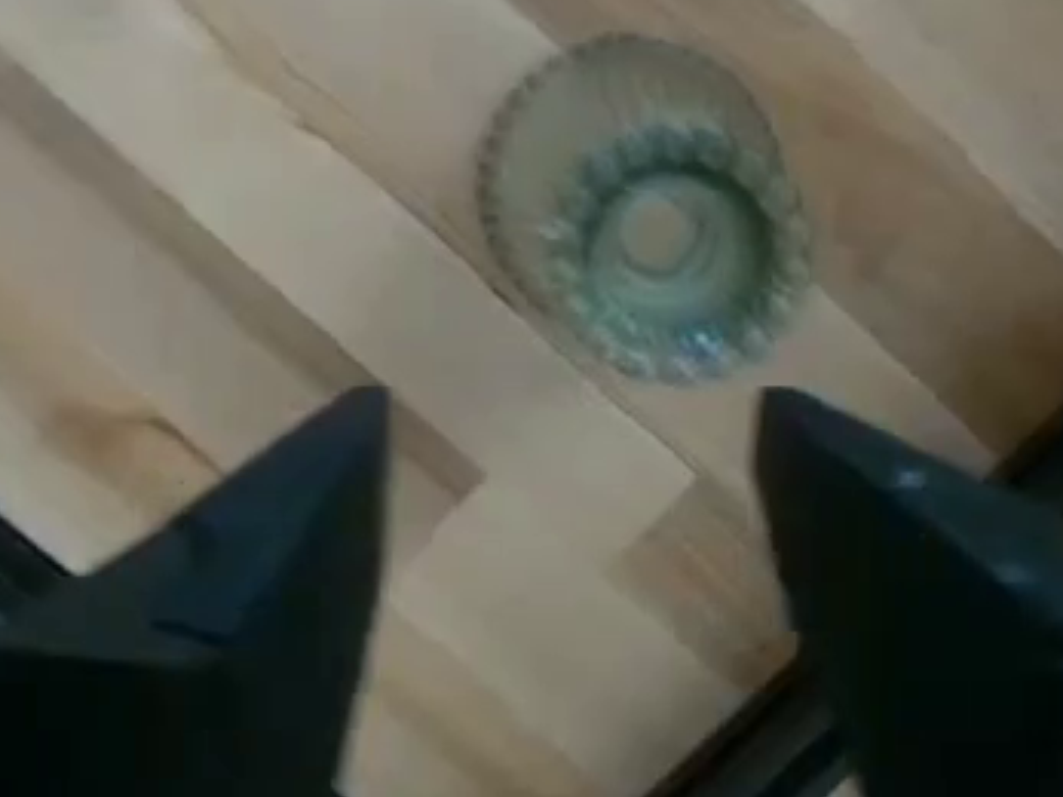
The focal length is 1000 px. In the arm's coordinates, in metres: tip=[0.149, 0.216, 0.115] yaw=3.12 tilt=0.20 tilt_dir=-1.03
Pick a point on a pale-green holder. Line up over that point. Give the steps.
Pale-green holder: pixel (647, 249)
Going straight down, the gripper lands at: (602, 225)
Offset right in the image ≈ 0.011 m
Offset up in the image ≈ -0.006 m
Image right, in the arm's axes = (cos(yaw), sin(yaw)) = (cos(3.12), sin(3.12)) = (-1.000, 0.022)
Image up, in the arm's axes = (-sin(yaw), cos(yaw)) = (-0.022, -1.000)
Move = offset right · image right + offset up · image up = 0.011 · (-1.000, 0.022) + (-0.006) · (-0.022, -1.000) = (-0.011, 0.006) m
New position = tip + move = (0.149, 0.216) + (-0.011, 0.006) = (0.138, 0.222) m
Distance to move = √((-0.011)² + 0.006²) = 0.013 m
Lined up to begin with (within 0.02 m)? 0.013 < 0.02, so yes
